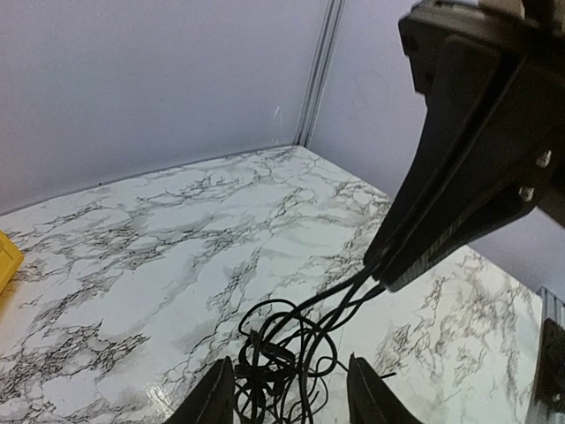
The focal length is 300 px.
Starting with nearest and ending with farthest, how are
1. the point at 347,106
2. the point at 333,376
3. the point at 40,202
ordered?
the point at 333,376
the point at 40,202
the point at 347,106

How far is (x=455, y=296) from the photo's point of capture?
40.3cm

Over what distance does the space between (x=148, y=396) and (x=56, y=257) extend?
0.228 m

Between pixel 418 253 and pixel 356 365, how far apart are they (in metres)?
0.039

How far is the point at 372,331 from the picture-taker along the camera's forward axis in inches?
12.87

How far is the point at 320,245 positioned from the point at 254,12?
477 millimetres

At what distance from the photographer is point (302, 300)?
0.349m

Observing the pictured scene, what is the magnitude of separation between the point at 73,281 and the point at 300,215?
0.358 m

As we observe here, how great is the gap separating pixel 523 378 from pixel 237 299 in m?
0.407

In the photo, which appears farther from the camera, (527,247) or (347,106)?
(347,106)

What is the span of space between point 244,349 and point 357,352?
12.5 cm

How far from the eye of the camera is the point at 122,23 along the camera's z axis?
13.84 inches

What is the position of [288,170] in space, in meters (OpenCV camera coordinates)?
(0.000, -0.103, 0.638)

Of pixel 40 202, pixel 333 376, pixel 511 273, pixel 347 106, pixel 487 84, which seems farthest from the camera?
pixel 347 106

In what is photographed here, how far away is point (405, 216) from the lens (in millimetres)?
79

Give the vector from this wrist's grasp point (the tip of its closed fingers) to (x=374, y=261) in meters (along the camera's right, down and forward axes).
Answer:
(0.024, -0.041, -0.010)

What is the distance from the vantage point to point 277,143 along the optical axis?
2.581 feet

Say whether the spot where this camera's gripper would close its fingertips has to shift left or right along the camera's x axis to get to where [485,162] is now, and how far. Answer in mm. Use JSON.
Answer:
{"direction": "right", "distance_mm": 50}

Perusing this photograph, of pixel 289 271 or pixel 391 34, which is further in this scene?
pixel 391 34

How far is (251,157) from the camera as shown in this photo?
2.157 feet

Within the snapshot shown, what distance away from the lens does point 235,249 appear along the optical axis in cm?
39.9

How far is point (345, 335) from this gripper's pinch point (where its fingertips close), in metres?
0.246

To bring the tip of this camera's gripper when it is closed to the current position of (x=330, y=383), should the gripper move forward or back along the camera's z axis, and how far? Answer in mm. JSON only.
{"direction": "forward", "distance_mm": 170}

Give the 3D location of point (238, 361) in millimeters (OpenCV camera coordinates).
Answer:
(-47, 138, 262)

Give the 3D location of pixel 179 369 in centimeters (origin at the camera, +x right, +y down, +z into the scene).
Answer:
(-10.2, 14.3, 24.3)

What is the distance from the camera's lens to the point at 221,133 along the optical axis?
0.631 m

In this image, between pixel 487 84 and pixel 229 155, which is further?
pixel 229 155
